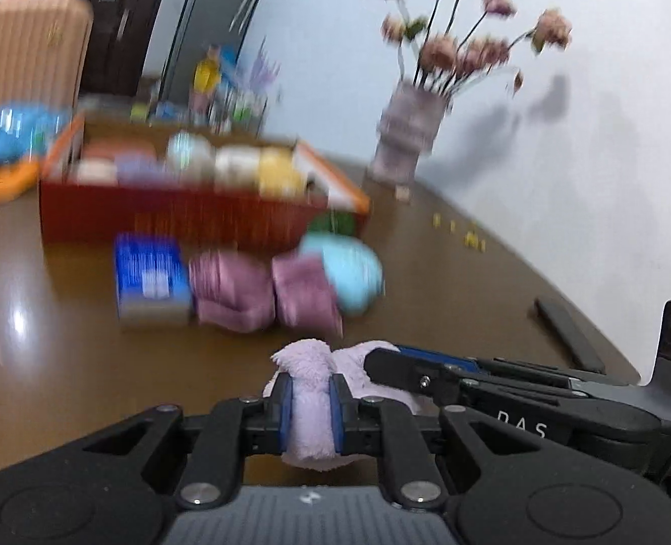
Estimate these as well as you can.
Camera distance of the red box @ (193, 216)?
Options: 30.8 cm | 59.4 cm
30.8 cm

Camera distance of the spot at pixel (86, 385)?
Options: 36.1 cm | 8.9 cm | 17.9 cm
17.9 cm

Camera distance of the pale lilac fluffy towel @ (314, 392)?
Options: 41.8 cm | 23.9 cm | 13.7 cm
13.7 cm

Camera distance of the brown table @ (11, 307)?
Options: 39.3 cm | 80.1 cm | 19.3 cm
19.3 cm

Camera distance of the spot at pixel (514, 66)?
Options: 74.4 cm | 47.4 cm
74.4 cm

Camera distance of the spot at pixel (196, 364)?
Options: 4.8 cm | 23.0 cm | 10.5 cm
23.0 cm

